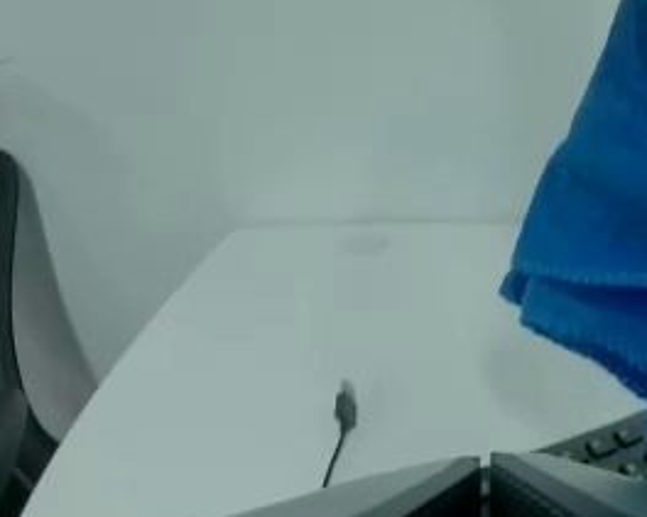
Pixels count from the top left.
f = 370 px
> How far is the spot at pixel (287, 341) located from the spot at pixel (226, 403)? Give it in cm.
7.5 centimetres
> The spot at pixel (464, 285) is how far from the camera? Give it in cm.
36.6 centimetres
> Between the spot at pixel (287, 341) and the spot at pixel (606, 273), which is further from where the shot was taken?
the spot at pixel (287, 341)
> Give me the depth of the spot at pixel (430, 302). Give it in cm.
34.5 centimetres
